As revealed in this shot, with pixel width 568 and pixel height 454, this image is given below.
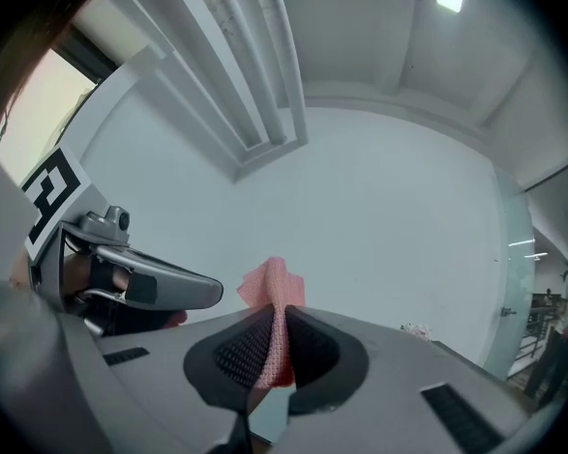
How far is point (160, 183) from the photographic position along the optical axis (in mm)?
597

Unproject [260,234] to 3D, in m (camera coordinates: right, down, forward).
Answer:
(-0.166, 0.052, 1.036)

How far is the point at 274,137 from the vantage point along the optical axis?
117.7 centimetres

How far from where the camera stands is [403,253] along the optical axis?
2.643ft

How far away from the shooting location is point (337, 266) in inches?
34.46

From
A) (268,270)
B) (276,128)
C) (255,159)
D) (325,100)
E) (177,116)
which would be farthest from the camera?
(325,100)

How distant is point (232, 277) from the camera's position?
3.234 ft

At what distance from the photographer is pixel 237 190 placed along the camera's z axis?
118.1cm

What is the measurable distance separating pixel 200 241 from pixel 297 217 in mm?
689

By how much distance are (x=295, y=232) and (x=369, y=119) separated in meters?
1.35

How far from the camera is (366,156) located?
3.406ft

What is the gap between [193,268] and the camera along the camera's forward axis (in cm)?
84.1

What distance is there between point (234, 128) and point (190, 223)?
0.86m

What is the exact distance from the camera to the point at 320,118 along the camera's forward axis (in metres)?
1.25

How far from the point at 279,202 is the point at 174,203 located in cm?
68.9

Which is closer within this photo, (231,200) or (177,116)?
(177,116)

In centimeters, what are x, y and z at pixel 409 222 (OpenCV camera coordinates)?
(87.3, -3.5, 84.5)

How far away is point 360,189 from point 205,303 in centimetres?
111.7

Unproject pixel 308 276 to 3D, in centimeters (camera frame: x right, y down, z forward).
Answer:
(15.5, 31.6, 89.4)

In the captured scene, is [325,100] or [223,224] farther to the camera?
[325,100]

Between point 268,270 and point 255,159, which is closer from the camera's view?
point 268,270

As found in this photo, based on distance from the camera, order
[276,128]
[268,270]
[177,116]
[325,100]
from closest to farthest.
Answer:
[268,270] → [177,116] → [276,128] → [325,100]

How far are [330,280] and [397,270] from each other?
1.457ft
